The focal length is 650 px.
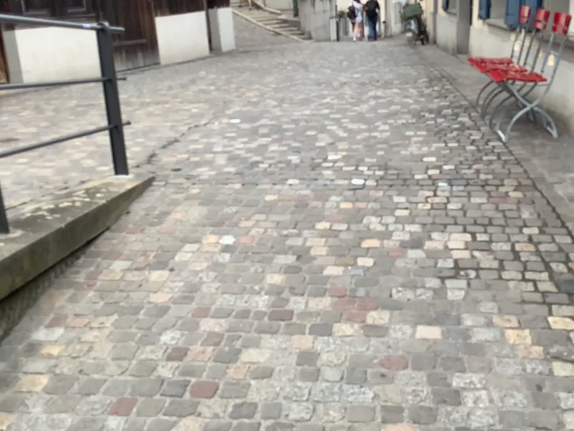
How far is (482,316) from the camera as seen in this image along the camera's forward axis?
2602 mm

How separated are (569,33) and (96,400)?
401 centimetres

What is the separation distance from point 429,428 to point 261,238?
5.32 ft

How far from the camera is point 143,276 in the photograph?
10.3 ft

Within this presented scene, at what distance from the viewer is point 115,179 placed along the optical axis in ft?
13.8

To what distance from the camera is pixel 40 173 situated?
462 cm

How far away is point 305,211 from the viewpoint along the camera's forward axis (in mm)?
3793

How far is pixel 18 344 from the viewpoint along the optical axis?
2.64 m

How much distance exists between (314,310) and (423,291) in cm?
49

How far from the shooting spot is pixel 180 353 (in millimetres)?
2501

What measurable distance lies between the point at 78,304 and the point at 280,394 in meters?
1.14

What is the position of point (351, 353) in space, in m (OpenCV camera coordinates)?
(0.24, 0.52, 2.43)

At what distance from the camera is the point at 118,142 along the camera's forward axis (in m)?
4.33

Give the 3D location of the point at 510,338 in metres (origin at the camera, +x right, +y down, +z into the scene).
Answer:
(0.85, 0.47, 2.45)

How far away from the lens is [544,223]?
3.39 m

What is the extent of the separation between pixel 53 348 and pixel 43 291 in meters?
0.51

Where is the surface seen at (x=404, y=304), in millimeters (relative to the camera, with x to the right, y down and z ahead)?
(497, 374, 2736)

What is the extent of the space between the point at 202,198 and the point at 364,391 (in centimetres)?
213
